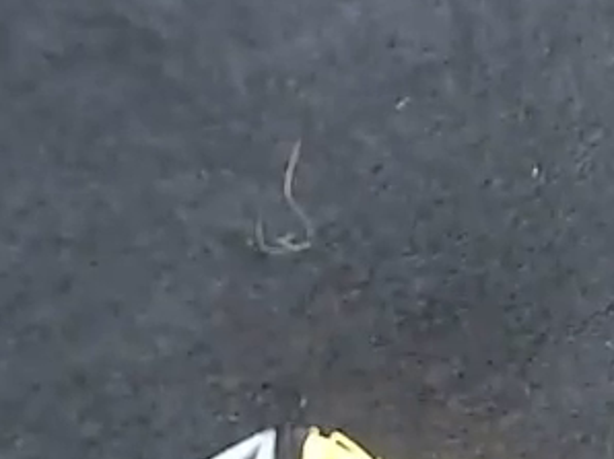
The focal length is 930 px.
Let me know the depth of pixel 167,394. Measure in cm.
13.2 centimeters
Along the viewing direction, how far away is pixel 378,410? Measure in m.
0.139 meters
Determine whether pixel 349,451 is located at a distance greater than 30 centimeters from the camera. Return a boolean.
false
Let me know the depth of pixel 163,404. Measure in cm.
13.1 centimeters
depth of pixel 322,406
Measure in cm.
13.7 centimeters
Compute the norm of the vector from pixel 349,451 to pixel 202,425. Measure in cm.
2.4 centimeters
